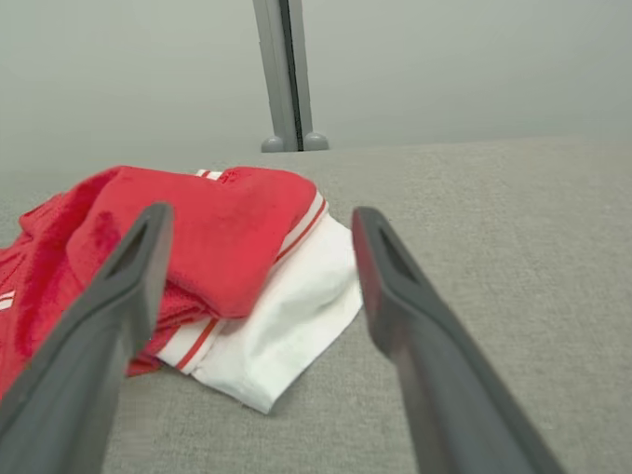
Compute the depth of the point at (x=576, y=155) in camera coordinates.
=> The camera is 38.3 cm from the point at (x=576, y=155).
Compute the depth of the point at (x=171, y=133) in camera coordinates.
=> The camera is 72.8 cm from the point at (x=171, y=133).
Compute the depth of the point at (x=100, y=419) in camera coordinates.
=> The camera is 6.8 cm from the point at (x=100, y=419).
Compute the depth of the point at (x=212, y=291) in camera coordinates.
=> The camera is 21.2 cm from the point at (x=212, y=291).
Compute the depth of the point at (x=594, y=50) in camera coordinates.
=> The camera is 60.9 cm from the point at (x=594, y=50).
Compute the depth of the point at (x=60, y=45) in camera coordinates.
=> The camera is 64.7 cm from the point at (x=60, y=45).
